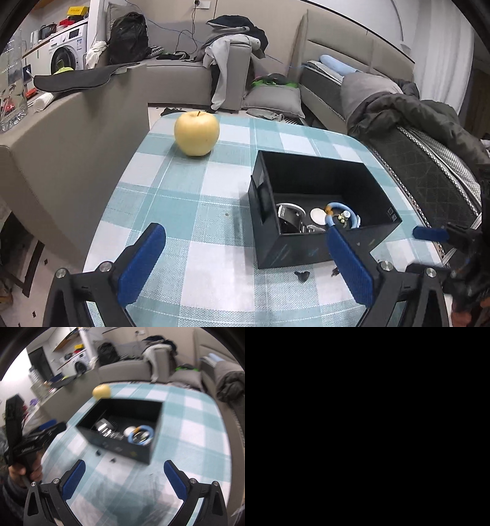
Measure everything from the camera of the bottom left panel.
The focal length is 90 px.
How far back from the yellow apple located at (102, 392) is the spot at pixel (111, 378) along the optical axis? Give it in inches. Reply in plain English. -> The spot at pixel (111, 378) is farther by 43.4 in.
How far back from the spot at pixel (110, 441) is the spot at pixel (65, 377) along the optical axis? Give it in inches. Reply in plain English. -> The spot at pixel (65, 377) is farther by 11.0 in.
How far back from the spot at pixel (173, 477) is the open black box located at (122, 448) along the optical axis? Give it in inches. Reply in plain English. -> The open black box located at (122, 448) is farther by 3.5 in.
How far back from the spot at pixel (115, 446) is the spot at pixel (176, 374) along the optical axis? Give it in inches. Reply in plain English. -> The spot at pixel (176, 374) is farther by 33.0 in.
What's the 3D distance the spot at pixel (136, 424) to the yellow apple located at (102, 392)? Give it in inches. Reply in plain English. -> Roughly 7.7 in.
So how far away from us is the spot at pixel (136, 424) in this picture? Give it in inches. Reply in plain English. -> 10.1 in.
